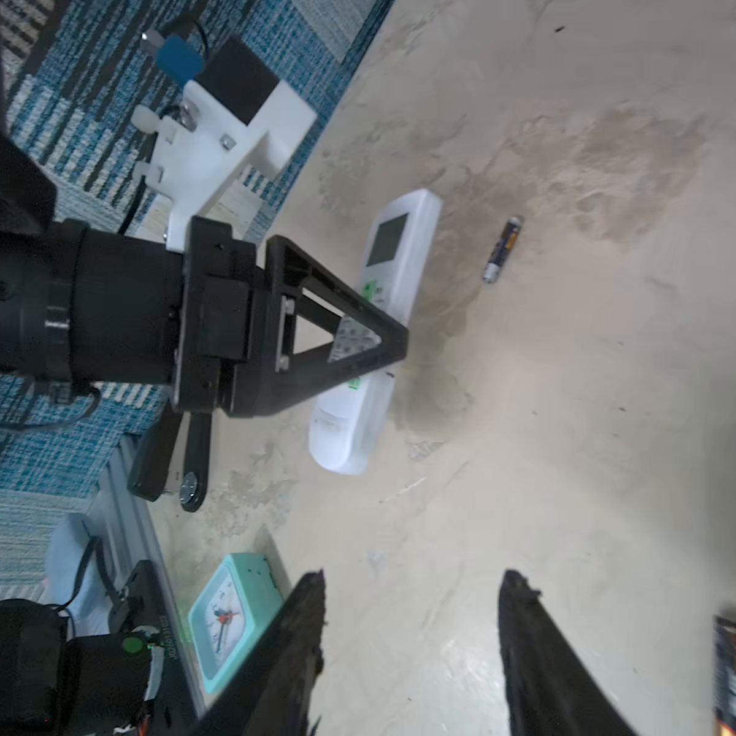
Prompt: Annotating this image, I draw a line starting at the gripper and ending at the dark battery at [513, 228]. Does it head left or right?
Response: right

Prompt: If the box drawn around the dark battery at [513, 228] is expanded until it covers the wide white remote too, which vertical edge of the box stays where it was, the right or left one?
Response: right

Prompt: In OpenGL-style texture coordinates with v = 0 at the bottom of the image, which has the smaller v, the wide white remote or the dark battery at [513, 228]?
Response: the wide white remote

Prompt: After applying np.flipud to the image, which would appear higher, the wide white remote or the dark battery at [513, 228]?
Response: the wide white remote

